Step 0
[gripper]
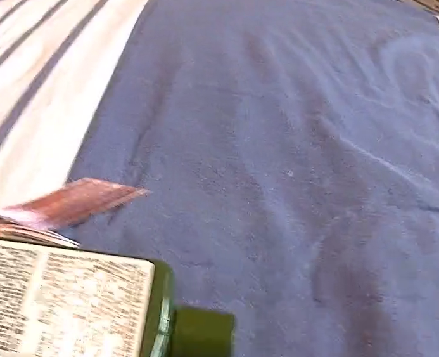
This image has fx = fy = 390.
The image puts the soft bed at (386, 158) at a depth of 0.201 m.
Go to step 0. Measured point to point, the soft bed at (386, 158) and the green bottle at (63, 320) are 0.179 m apart.
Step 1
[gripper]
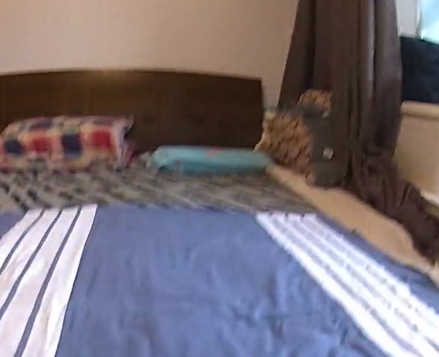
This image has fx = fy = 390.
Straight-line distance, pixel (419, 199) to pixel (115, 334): 1.096 m.
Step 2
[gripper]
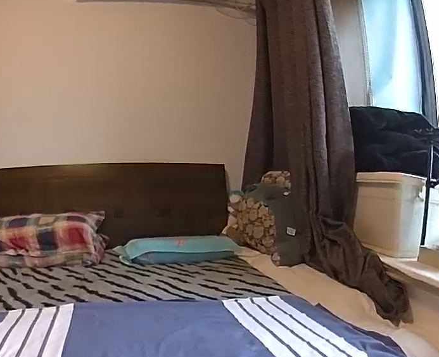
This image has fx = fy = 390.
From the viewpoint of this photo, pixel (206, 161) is 2.310 m away.
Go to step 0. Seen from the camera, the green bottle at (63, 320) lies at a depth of 0.090 m.
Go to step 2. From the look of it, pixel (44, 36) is 2.102 m from the camera.
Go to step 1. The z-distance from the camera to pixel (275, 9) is 2.134 m.
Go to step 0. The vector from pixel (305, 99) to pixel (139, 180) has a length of 0.121 m.
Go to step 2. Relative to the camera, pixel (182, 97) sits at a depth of 2.293 m.
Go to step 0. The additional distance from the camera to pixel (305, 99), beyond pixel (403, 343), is 0.117 m.
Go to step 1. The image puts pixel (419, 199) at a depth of 1.189 m.
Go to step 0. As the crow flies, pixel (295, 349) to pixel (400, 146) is 0.150 m.
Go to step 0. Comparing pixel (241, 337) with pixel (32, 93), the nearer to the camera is pixel (241, 337).
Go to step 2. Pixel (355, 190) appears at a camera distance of 1.597 m.
